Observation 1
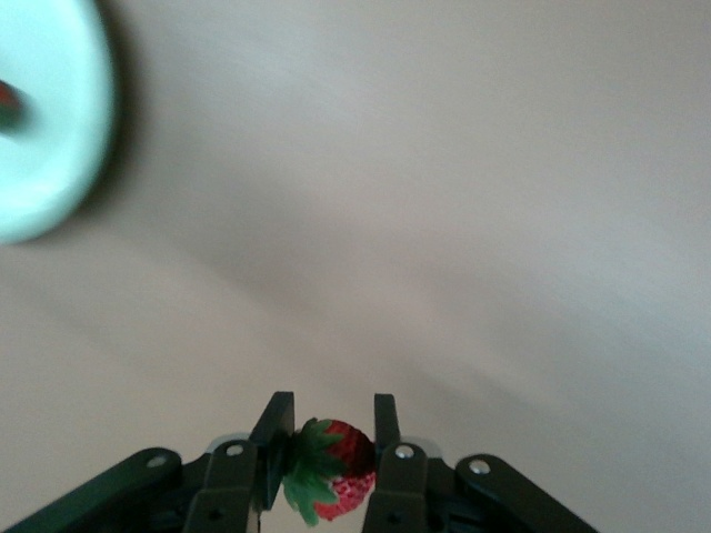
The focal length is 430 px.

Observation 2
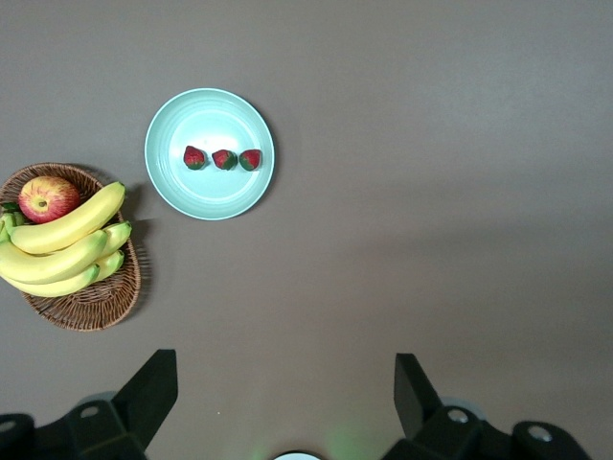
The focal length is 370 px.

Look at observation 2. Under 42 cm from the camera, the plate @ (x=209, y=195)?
no
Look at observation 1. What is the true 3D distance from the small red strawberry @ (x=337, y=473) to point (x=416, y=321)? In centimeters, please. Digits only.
13.6
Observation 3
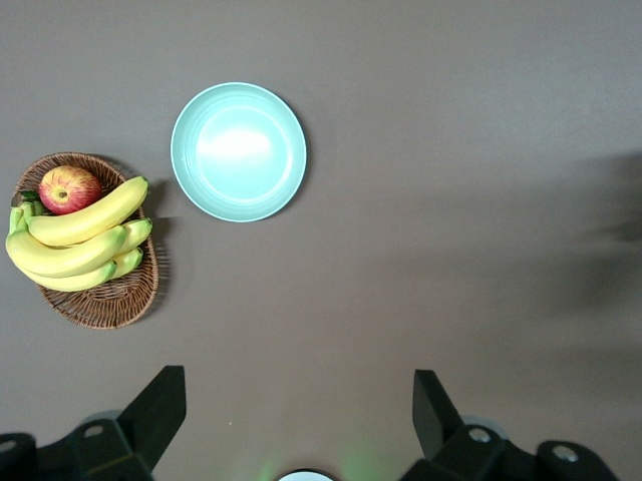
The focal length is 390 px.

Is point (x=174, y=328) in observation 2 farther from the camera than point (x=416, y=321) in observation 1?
yes
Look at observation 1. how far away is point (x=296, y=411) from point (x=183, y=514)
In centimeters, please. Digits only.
18.4
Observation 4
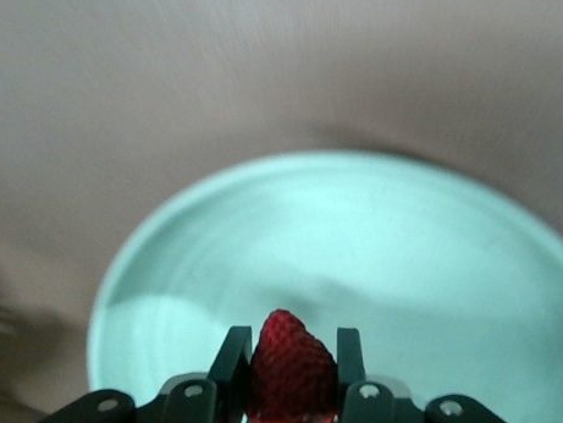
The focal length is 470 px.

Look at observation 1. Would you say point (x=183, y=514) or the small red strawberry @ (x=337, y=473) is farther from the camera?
small red strawberry @ (x=337, y=473)
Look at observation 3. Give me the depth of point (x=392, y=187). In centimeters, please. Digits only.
58.7
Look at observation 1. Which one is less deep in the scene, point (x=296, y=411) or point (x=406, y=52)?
point (x=406, y=52)
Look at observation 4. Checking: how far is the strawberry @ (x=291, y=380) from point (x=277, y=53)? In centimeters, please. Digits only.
10.6
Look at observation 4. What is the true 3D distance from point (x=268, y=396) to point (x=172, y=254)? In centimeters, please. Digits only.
6.3
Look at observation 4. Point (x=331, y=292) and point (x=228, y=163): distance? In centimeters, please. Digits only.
6.2
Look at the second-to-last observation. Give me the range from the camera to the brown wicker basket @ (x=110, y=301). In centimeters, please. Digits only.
63.8
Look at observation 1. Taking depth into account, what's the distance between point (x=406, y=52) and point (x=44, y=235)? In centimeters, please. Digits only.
26.1
